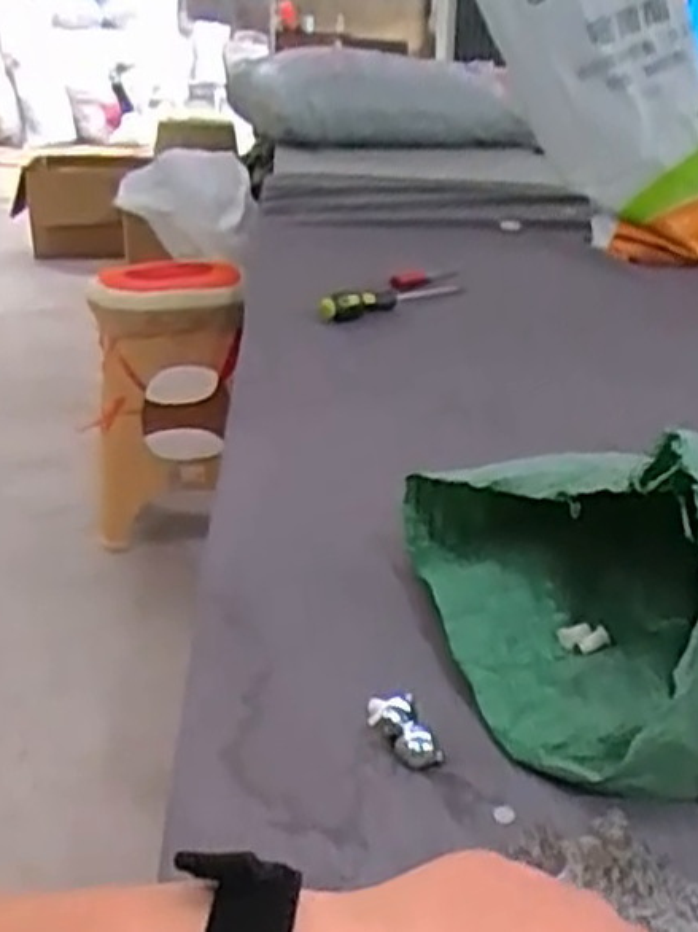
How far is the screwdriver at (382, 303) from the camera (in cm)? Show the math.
Opposite edges: (320, 318), (457, 285)
Physical size across the line of sight ≈ 15.8 cm
Apparent size = √((457 − 320)² + (318 − 285)²) = 141 px
Focal length ≈ 1110 px
Depth = focal length × physical size ÷ apparent size = 1110 × 15.8 ÷ 141 = 124.4 cm
